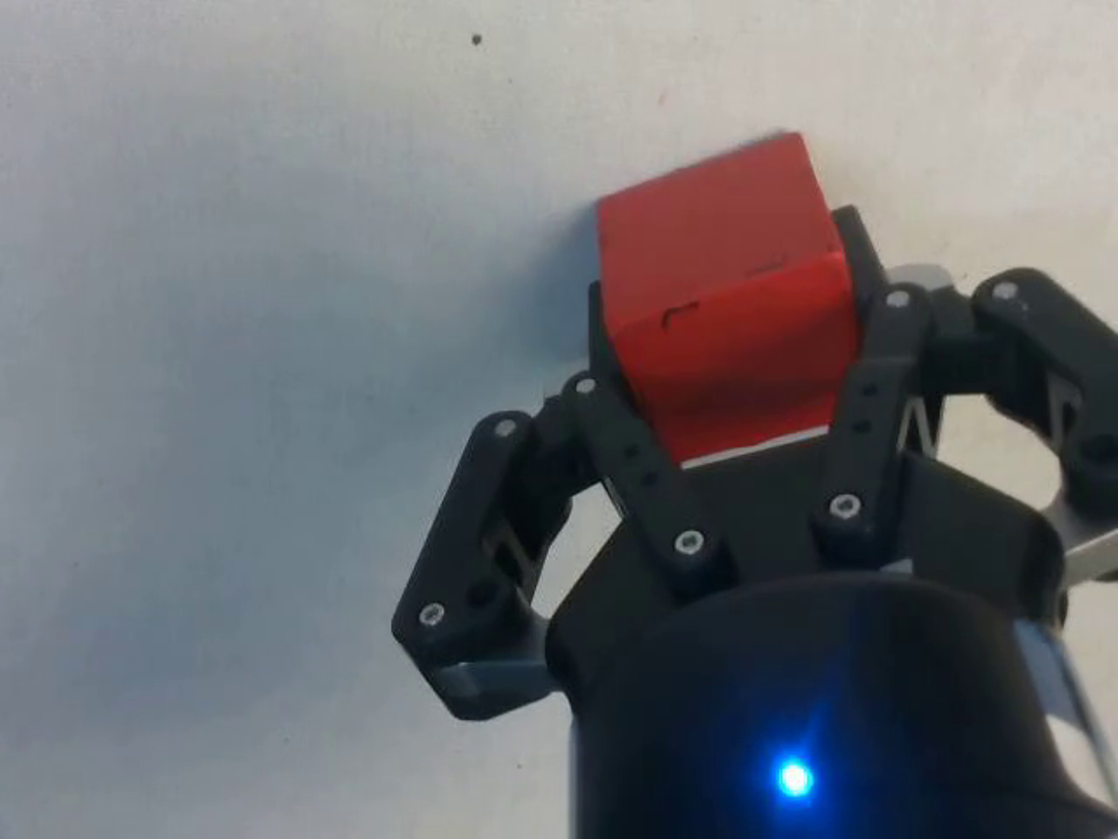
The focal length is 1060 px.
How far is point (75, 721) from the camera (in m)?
0.37
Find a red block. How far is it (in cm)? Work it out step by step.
Location: (727, 292)
Edges: (613, 345), (846, 265)
Apparent span = √((846 - 613)² + (345 - 265)²) = 246 px
Physical span ≈ 4.9 cm
Depth = focal length · physical span / apparent span = 1060 · 4.9 / 246 = 21.1 cm
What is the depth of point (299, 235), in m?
0.26
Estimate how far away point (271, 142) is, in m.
0.24
